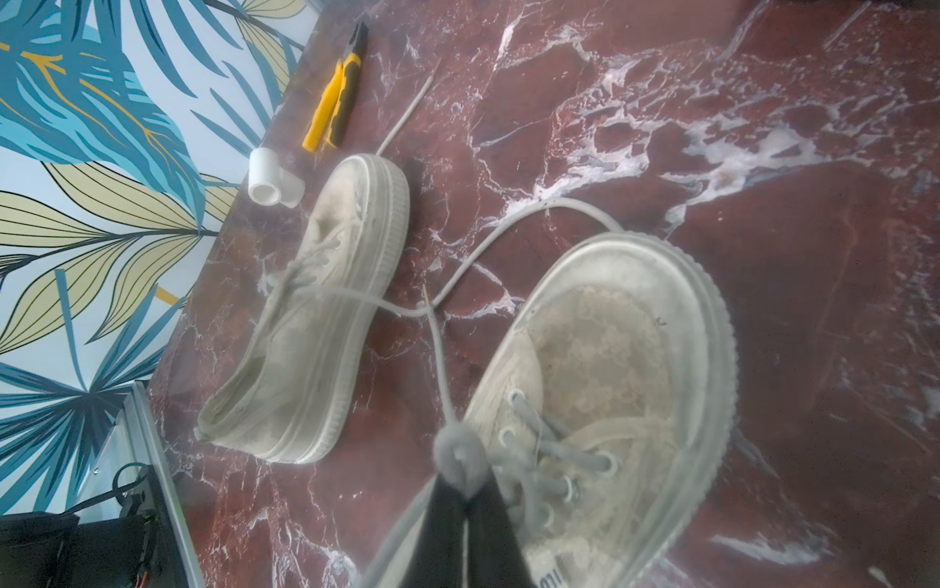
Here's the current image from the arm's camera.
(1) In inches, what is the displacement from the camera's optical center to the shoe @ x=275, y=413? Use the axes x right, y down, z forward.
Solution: -5.2, 3.2, 9.1
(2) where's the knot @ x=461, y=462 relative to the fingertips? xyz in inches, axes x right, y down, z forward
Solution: 0.0, -0.3, -0.3
